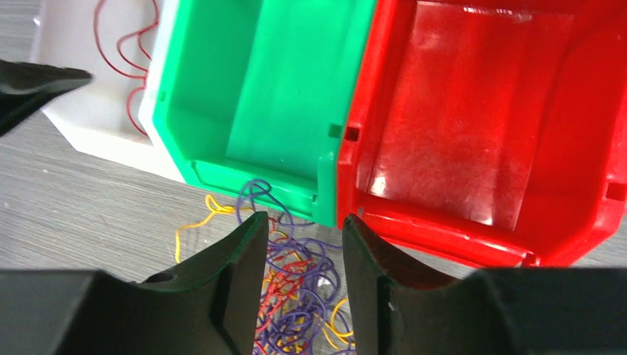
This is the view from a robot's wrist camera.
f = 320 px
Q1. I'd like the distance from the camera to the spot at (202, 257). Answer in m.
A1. About 0.092 m from the camera.

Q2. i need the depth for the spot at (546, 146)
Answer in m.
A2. Around 0.190 m.

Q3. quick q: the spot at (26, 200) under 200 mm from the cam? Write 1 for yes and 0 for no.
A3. 0

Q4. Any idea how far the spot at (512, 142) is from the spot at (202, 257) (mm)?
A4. 205 mm or so.

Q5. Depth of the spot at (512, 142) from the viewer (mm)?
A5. 206 mm.

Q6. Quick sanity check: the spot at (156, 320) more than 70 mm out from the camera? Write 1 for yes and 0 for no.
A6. 0

